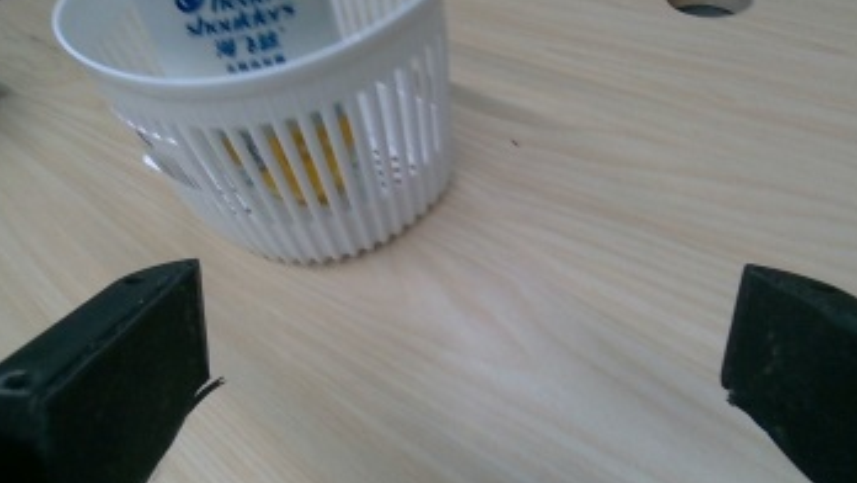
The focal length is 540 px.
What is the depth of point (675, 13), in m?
0.323
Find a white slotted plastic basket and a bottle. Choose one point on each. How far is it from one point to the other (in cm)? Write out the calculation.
White slotted plastic basket: at (301, 146), depth ≈ 19.4 cm
Bottle: at (232, 1), depth ≈ 15.4 cm
Offset in the image plane ≈ 3.7 cm
Depth offset = 19.4 − 15.4 = 4.0 cm
Straight-line distance = √(offset in the image plane² + depth offset²) = √(3.7² + 4.0²) = 5.4 cm
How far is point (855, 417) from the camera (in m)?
0.067
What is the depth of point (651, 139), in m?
0.259
